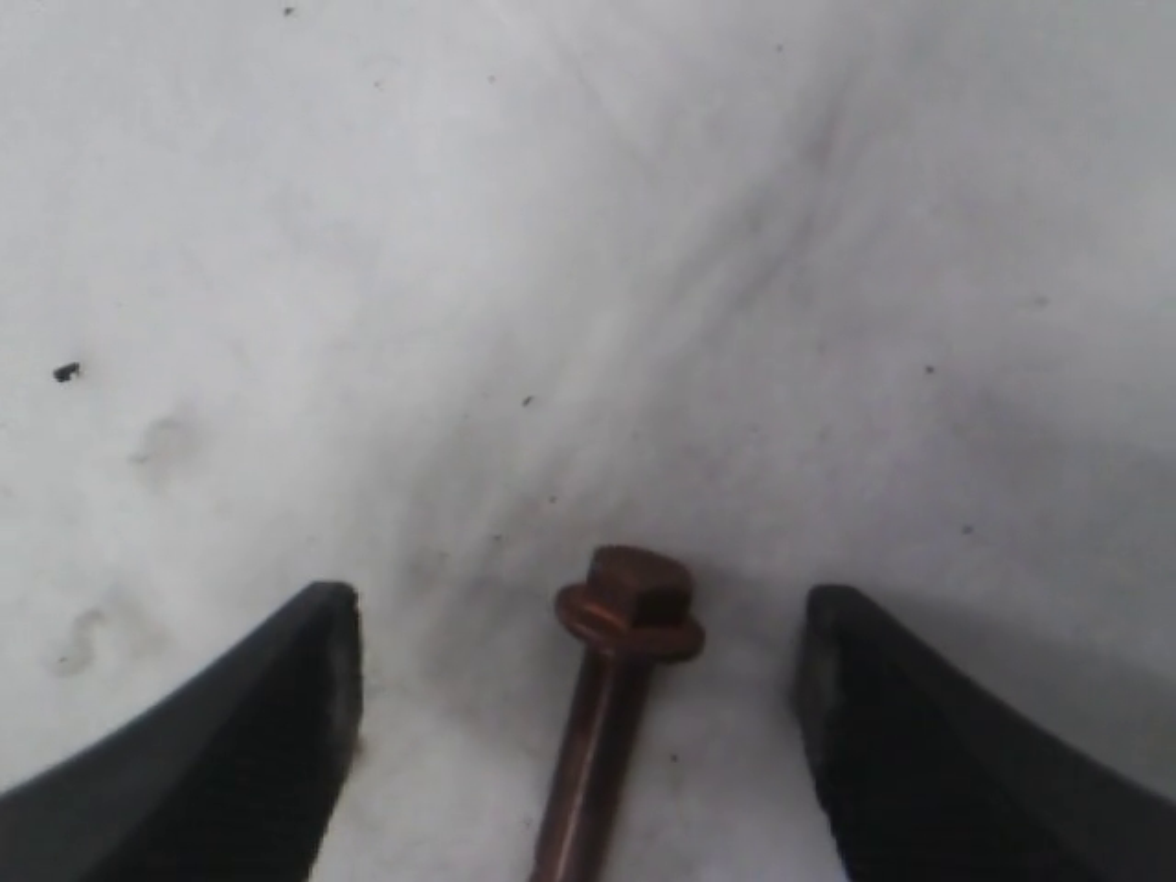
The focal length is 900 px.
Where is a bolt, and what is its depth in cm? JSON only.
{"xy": [605, 754], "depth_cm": 12.7}
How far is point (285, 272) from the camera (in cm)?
14.4
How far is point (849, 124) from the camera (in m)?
0.12
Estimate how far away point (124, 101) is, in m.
0.15
